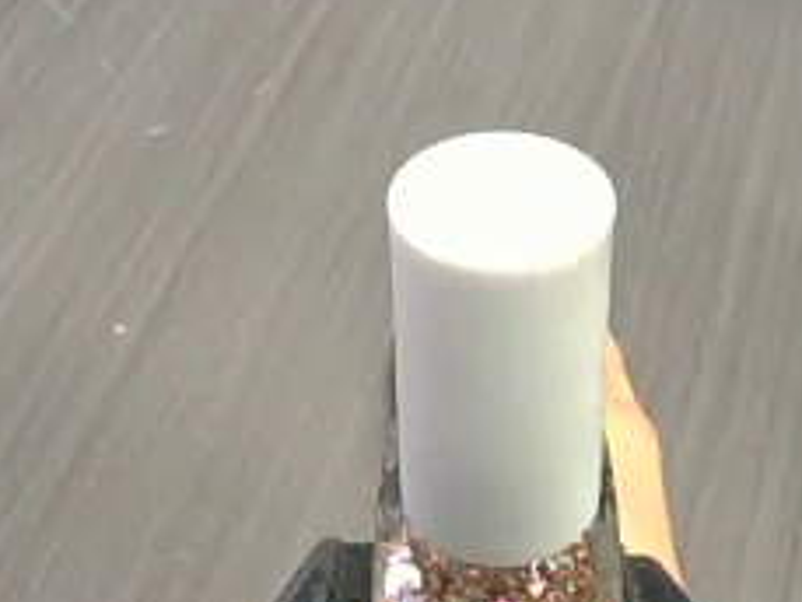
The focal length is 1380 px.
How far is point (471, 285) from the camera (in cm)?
8.8
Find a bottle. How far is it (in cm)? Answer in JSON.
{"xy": [495, 516], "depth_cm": 10.3}
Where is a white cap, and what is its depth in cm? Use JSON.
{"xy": [502, 218], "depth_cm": 9.0}
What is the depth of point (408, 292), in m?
0.091
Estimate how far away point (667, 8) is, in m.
0.643
